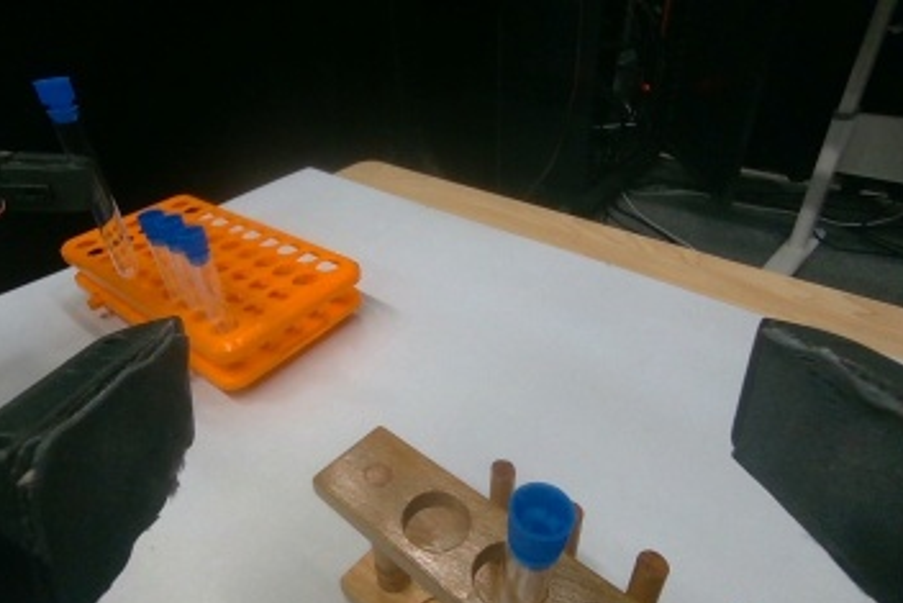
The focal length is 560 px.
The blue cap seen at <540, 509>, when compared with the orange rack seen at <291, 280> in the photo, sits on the right.
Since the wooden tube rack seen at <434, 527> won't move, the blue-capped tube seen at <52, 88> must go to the right in the image to meet it.
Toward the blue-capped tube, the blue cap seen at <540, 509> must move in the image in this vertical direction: up.
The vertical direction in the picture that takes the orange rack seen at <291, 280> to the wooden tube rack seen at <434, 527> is down.
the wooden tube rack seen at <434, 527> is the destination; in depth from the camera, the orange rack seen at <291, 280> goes closer
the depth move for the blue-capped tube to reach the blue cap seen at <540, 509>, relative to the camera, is closer
